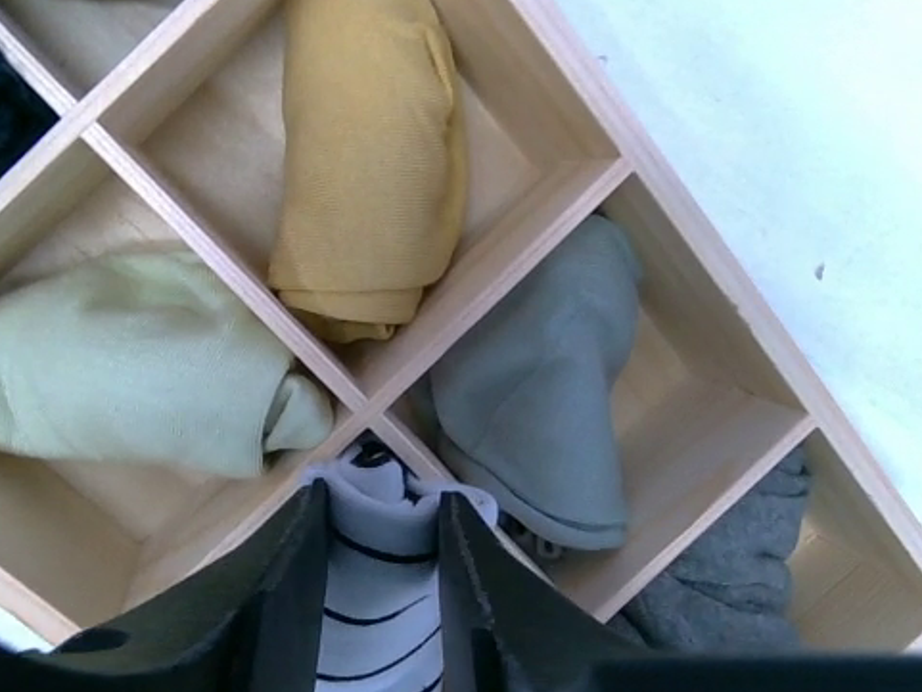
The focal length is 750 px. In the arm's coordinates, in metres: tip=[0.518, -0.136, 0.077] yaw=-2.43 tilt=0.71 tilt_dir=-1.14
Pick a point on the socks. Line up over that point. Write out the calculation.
Socks: at (378, 623)
Spot straight below the gripper: (383, 506)
Error right in the image ~ -0.001 m
Error up in the image ~ -0.024 m
Image right, in the arm's axes = (cos(yaw), sin(yaw)) = (cos(-2.43), sin(-2.43)) = (-0.757, -0.653)
Image up, in the arm's axes = (-sin(yaw), cos(yaw)) = (0.653, -0.757)
Move = error right * image right + error up * image up = -0.001 * (-0.757, -0.653) + (-0.024) * (0.653, -0.757) = (-0.015, 0.019) m
New position = tip + move = (0.518, -0.136) + (-0.015, 0.019) = (0.503, -0.117) m
Length of the move = sqrt((-0.015)**2 + 0.019**2) = 0.024 m
Lined up already (within 0.02 m)? 0.024 >= 0.02, so no
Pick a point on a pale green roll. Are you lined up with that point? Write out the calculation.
Pale green roll: at (91, 365)
Spot straight below the gripper: (383, 506)
Error right in the image ~ -0.058 m
Error up in the image ~ 0.026 m
Image right, in the arm's axes = (cos(yaw), sin(yaw)) = (cos(-2.43), sin(-2.43)) = (-0.757, -0.653)
Image up, in the arm's axes = (-sin(yaw), cos(yaw)) = (0.653, -0.757)
Move = error right * image right + error up * image up = -0.058 * (-0.757, -0.653) + 0.026 * (0.653, -0.757) = (0.061, 0.018) m
New position = tip + move = (0.518, -0.136) + (0.061, 0.018) = (0.579, -0.118) m
Length of the move = sqrt(0.061**2 + 0.018**2) = 0.064 m
Lined up (within 0.02 m)? 0.064 >= 0.02, so no
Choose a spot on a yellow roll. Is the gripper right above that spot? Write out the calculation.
Yellow roll: at (368, 144)
Spot straight below the gripper: (383, 506)
Error right in the image ~ 0.001 m
Error up in the image ~ 0.072 m
Image right, in the arm's axes = (cos(yaw), sin(yaw)) = (cos(-2.43), sin(-2.43)) = (-0.757, -0.653)
Image up, in the arm's axes = (-sin(yaw), cos(yaw)) = (0.653, -0.757)
Move = error right * image right + error up * image up = 0.001 * (-0.757, -0.653) + 0.072 * (0.653, -0.757) = (0.046, -0.055) m
New position = tip + move = (0.518, -0.136) + (0.046, -0.055) = (0.564, -0.191) m
Length of the move = sqrt(0.046**2 + (-0.055)**2) = 0.072 m
Lined up (within 0.02 m)? 0.072 >= 0.02, so no
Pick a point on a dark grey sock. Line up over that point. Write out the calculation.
Dark grey sock: at (742, 576)
Spot straight below the gripper: (383, 506)
Error right in the image ~ 0.102 m
Error up in the image ~ -0.034 m
Image right, in the arm's axes = (cos(yaw), sin(yaw)) = (cos(-2.43), sin(-2.43)) = (-0.757, -0.653)
Image up, in the arm's axes = (-sin(yaw), cos(yaw)) = (0.653, -0.757)
Move = error right * image right + error up * image up = 0.102 * (-0.757, -0.653) + (-0.034) * (0.653, -0.757) = (-0.099, -0.041) m
New position = tip + move = (0.518, -0.136) + (-0.099, -0.041) = (0.419, -0.177) m
Length of the move = sqrt((-0.099)**2 + (-0.041)**2) = 0.107 m
Lined up already (within 0.02 m)? 0.107 >= 0.02, so no
